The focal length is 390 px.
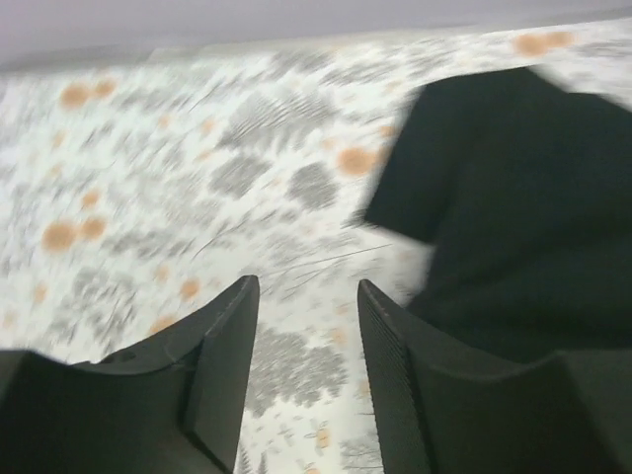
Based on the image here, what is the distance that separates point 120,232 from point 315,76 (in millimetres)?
310

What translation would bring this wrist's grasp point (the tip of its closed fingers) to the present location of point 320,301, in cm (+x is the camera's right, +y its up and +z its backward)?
(1.4, -4.6, -25.7)

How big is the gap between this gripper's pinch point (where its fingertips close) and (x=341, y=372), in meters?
0.26

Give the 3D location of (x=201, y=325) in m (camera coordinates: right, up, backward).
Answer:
(-0.027, -0.021, -0.097)

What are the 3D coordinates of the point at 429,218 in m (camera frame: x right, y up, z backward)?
(0.129, 0.023, -0.414)

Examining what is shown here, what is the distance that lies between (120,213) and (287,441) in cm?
31.2

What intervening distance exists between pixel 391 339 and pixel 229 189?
0.39m

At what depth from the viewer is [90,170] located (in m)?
0.47

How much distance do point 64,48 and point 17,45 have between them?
0.06 metres

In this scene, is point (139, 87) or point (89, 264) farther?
point (139, 87)

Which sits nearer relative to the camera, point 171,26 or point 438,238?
point 438,238

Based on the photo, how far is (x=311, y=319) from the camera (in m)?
0.40

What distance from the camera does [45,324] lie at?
16.30 inches

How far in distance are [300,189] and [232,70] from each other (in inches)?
7.95

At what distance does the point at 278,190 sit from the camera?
452 millimetres

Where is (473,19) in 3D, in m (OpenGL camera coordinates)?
(0.226, 0.303, -0.525)

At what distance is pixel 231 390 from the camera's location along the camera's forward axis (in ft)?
0.32

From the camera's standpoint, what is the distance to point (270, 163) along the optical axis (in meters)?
0.46

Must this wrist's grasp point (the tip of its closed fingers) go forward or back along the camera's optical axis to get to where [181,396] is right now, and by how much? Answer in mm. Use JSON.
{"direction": "back", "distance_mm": 89}

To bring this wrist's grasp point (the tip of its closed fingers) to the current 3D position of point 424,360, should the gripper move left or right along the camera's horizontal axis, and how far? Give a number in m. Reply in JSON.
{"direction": "right", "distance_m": 0.023}

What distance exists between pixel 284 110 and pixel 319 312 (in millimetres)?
258

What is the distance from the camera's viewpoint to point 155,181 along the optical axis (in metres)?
0.47

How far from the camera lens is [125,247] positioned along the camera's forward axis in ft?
1.44

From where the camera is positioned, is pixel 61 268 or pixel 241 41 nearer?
pixel 61 268

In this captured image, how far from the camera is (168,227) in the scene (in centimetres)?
44.4

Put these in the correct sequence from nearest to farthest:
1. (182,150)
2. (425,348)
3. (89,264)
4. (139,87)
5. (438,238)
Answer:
(425,348) < (438,238) < (89,264) < (182,150) < (139,87)

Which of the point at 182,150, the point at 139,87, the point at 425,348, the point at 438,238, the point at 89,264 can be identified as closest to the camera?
the point at 425,348
